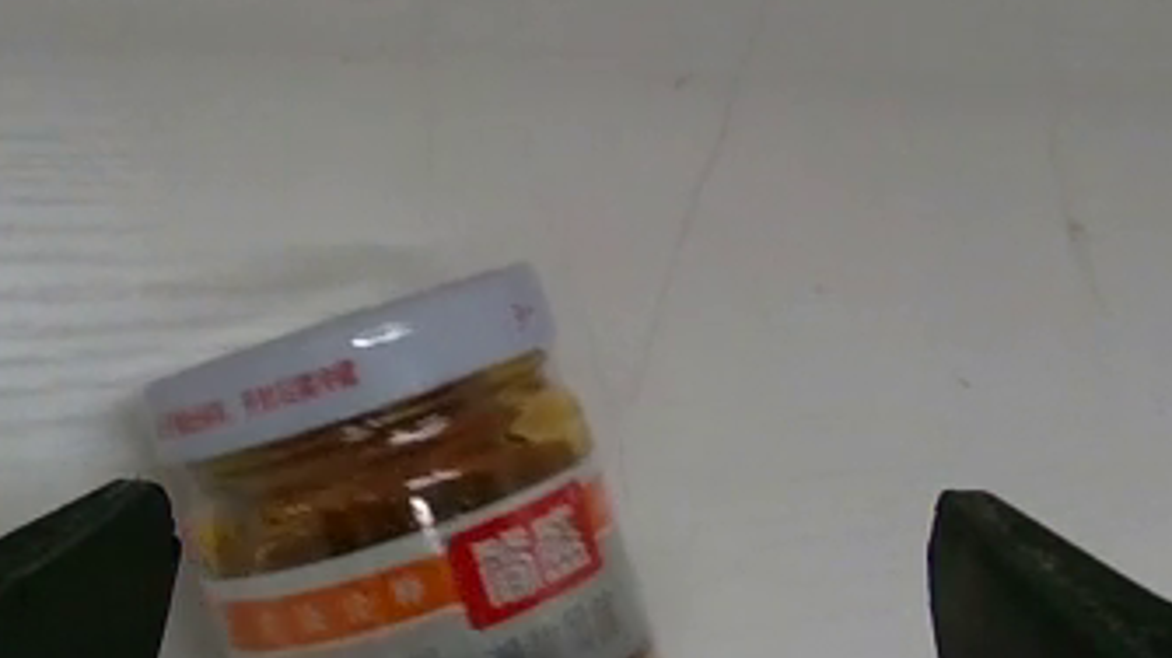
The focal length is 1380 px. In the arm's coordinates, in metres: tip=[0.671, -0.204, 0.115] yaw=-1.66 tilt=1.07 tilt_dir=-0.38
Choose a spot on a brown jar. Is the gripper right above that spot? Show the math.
Brown jar: at (397, 523)
Going straight down, the gripper lands at: (458, 518)
Offset right in the picture: about -0.007 m
Offset up in the picture: about -0.001 m
Picture right, in the arm's axes = (cos(yaw), sin(yaw)) = (cos(-1.66), sin(-1.66)) = (-0.089, -0.996)
Picture up, in the arm's axes = (-sin(yaw), cos(yaw)) = (0.996, -0.089)
Move = offset right * picture right + offset up * picture up = -0.007 * (-0.089, -0.996) + (-0.001) * (0.996, -0.089) = (0.000, 0.007) m
Goal = tip + move = (0.671, -0.204) + (0.000, 0.007) = (0.671, -0.197) m
Length of the move = sqrt(0.000^2 + 0.007^2) = 0.007 m
Lined up (within 0.02 m)? 0.007 < 0.02, so yes
